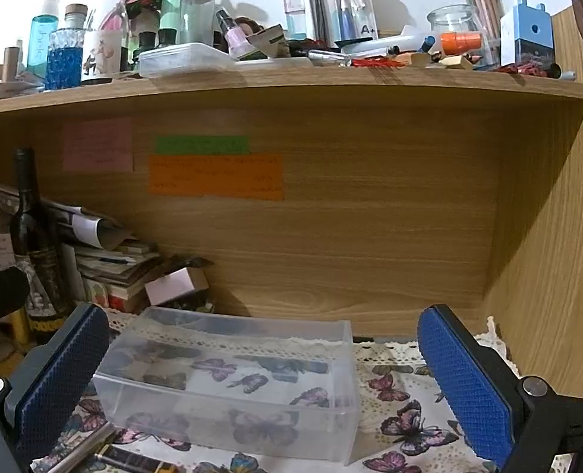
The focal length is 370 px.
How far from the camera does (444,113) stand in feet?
1.490

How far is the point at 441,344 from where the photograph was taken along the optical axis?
9.9 cm

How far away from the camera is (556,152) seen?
1.007ft

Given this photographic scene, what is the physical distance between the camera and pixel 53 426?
0.066m

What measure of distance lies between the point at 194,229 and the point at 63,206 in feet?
0.655

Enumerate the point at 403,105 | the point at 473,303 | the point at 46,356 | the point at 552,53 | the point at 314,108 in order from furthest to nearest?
the point at 473,303, the point at 314,108, the point at 403,105, the point at 552,53, the point at 46,356

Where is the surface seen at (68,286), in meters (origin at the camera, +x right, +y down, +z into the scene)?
(-0.307, 0.075, 0.440)

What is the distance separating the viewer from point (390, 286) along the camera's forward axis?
531 millimetres

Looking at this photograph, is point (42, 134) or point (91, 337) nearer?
point (91, 337)

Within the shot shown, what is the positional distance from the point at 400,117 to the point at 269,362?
1.216 ft

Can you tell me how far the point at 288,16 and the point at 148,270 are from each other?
15.71 inches

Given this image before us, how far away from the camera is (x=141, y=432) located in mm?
316

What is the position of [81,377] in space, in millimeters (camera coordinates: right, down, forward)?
(-56, 40, 83)

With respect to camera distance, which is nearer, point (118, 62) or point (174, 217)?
point (118, 62)

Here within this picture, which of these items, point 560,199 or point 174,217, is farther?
point 174,217

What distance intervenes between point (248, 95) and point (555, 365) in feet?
1.367

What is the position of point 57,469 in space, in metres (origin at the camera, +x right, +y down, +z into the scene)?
(-0.210, 0.227, 0.239)

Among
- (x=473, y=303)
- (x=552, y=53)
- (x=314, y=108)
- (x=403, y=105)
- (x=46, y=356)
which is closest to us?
(x=46, y=356)

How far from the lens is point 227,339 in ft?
1.565

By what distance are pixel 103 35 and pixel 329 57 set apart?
0.778ft

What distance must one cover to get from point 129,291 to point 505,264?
516 millimetres

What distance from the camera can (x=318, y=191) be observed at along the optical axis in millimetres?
508

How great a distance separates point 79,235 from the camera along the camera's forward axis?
0.442m
